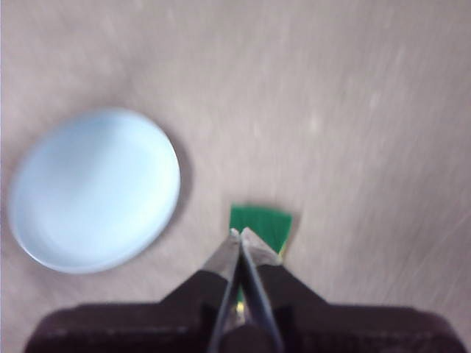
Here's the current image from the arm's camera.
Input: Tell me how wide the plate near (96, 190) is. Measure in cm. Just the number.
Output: 20.0
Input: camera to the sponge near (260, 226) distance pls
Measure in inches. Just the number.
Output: 13.6
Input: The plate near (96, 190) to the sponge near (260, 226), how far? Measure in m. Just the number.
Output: 0.212
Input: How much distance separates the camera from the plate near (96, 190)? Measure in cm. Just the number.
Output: 41.1
